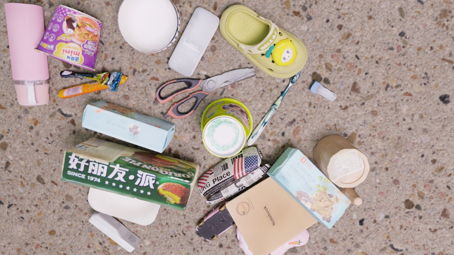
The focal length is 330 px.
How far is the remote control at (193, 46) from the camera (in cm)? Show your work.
Opposite edges: (210, 11), (178, 72)
Physical size across the line of sight ≈ 14.0 cm
Size in pixels = √((210 - 178)² + (72 - 11)²) = 69 px
Distance from the camera = focal length × physical size / size in pixels = 330 × 14.0 / 69 = 67.0 cm
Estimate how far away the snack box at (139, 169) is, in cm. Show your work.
Opposite edges: (64, 155), (192, 187)
Physical size across the line of sight ≈ 26.0 cm
Size in pixels = √((192 - 64)² + (187 - 155)²) = 132 px
Distance from the camera = focal length × physical size / size in pixels = 330 × 26.0 / 132 = 65.0 cm
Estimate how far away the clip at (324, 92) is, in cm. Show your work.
Opposite edges: (311, 84), (334, 100)
Physical size across the line of sight ≈ 5.7 cm
Size in pixels = √((334 - 311)² + (100 - 84)²) = 28 px
Distance from the camera = focal length × physical size / size in pixels = 330 × 5.7 / 28 = 67.2 cm
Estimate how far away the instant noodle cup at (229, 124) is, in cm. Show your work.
Opposite edges: (226, 97), (226, 157)
Physical size across the line of sight ≈ 12.0 cm
Size in pixels = 157 - 97 = 60 px
Distance from the camera = focal length × physical size / size in pixels = 330 × 12.0 / 60 = 66.0 cm
